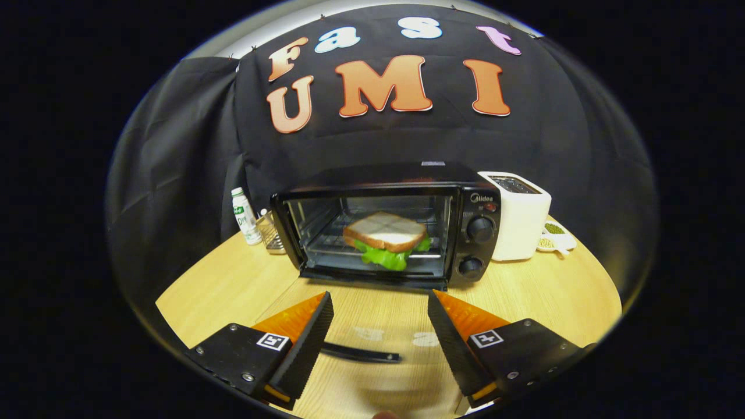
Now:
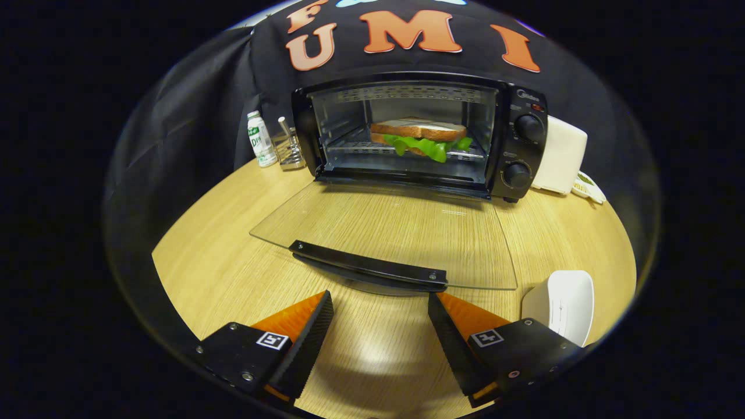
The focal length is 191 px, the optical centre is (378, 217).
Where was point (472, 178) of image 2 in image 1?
[432, 273]
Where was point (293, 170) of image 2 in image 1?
[278, 254]
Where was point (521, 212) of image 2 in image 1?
[479, 289]
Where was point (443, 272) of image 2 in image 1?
[401, 356]
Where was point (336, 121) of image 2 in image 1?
[313, 219]
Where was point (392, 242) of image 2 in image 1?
[366, 330]
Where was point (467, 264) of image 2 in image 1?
[425, 344]
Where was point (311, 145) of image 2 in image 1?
[293, 246]
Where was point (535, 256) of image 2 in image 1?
hidden
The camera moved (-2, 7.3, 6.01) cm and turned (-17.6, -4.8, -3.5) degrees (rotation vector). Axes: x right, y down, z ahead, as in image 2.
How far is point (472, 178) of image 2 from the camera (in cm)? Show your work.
In image 1: (432, 273)
Lens distortion: too large to triangulate
Depth ~ 22.4 cm
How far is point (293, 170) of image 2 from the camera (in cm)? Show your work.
In image 1: (278, 254)
Lens distortion: too large to triangulate
Depth ~ 36.8 cm
